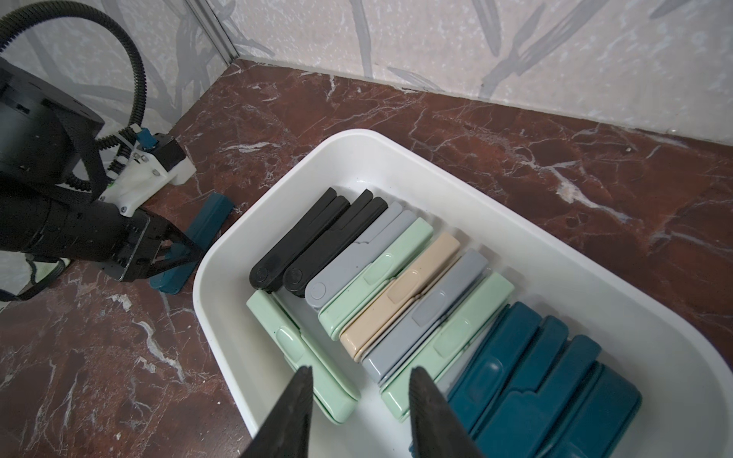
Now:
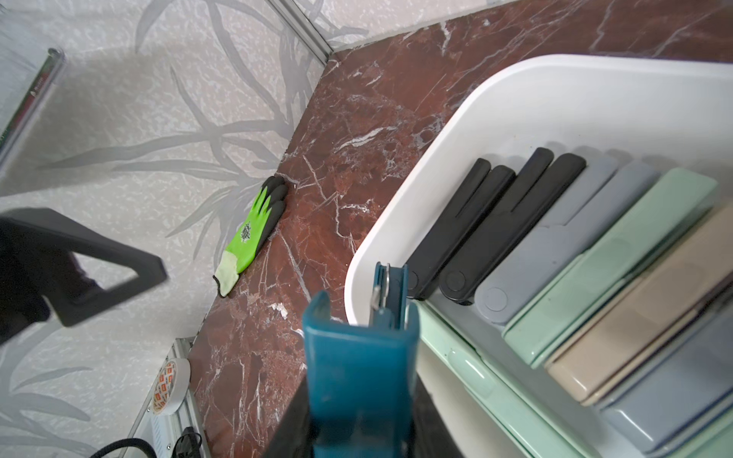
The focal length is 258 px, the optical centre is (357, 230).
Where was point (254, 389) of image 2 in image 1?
[67, 390]
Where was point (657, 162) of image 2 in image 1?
[417, 213]
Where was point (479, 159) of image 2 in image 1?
[330, 188]
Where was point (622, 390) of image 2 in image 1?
[372, 346]
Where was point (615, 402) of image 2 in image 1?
[368, 354]
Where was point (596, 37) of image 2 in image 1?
[413, 128]
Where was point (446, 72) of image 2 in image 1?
[326, 115]
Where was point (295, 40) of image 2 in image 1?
[198, 30]
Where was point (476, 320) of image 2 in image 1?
[306, 308]
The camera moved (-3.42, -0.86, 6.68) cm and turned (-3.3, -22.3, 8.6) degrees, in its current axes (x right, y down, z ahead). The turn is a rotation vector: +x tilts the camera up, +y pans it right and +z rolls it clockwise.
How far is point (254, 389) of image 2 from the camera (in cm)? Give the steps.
In image 1: (67, 390)
Lens distortion: small, but non-square pixels can throw off triangulation
Estimated depth ≈ 37.8 cm
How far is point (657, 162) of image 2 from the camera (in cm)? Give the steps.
In image 1: (417, 213)
Lens distortion: small
Without the rotation = (417, 213) rotated by (3.3, 22.3, -8.6) degrees = (535, 174)
Disparity in x = 535 − 657 = -122 px
Pixels from centre = 535 − 357 = 178 px
Depth = (focal length × move right − pixels from centre × move ahead) / disparity = (258 × (-3.42) − 178 × 6.68) / (-122) = (-882.36 − 1189.04) / (-122) = -2071.4 / (-122) = 17.0 cm
